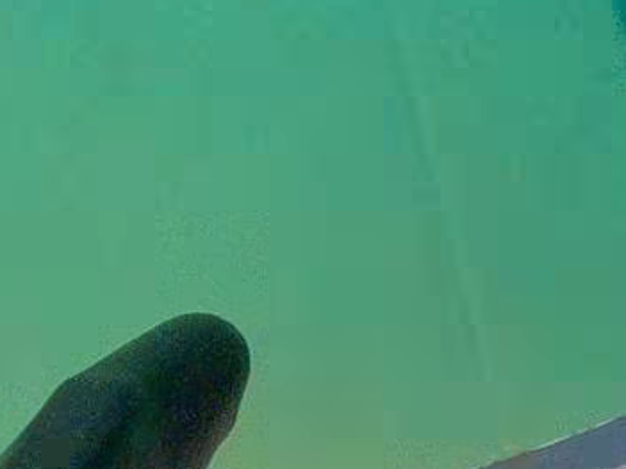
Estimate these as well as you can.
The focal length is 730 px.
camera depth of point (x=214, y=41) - 15.8cm.
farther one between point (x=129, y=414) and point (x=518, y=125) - Point (x=518, y=125).
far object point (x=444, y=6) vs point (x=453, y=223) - Point (x=453, y=223).
